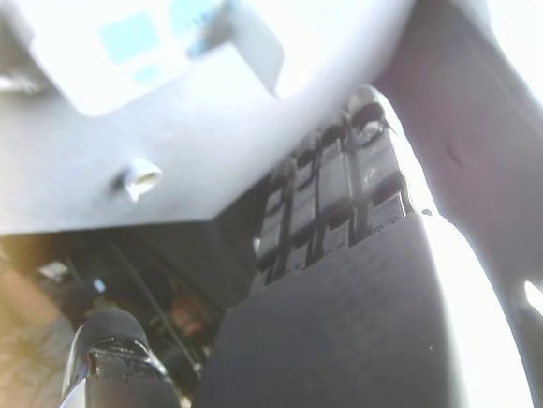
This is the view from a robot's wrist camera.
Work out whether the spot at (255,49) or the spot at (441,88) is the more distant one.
The spot at (441,88)
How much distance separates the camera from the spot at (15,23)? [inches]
About 6.6 inches
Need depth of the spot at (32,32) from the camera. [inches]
About 6.3 inches
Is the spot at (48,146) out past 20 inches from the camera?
No
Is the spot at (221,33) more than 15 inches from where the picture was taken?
No
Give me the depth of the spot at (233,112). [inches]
About 17.2 inches
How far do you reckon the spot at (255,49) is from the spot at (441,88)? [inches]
About 24.9 inches
